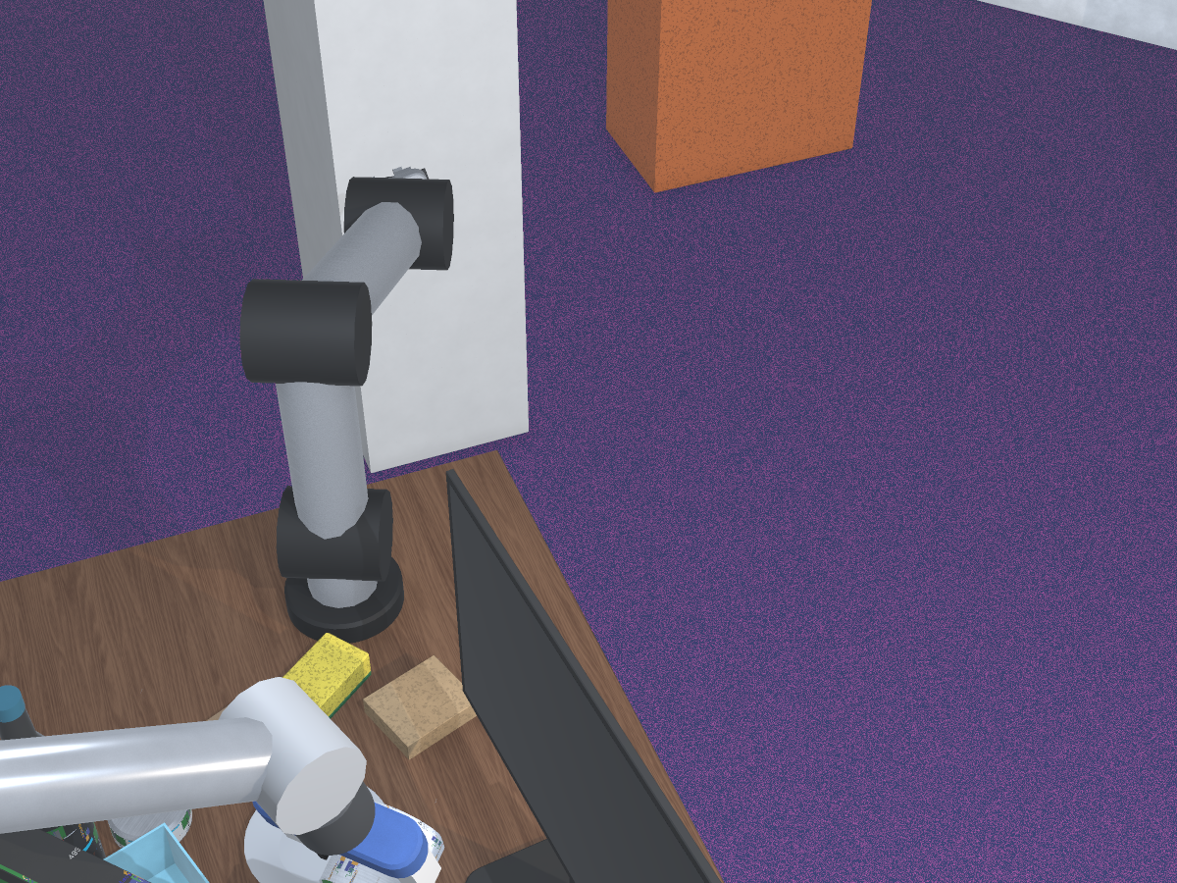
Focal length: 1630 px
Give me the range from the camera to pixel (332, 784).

1.10 meters

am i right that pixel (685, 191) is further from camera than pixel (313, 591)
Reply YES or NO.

YES

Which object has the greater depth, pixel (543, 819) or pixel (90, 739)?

pixel (543, 819)

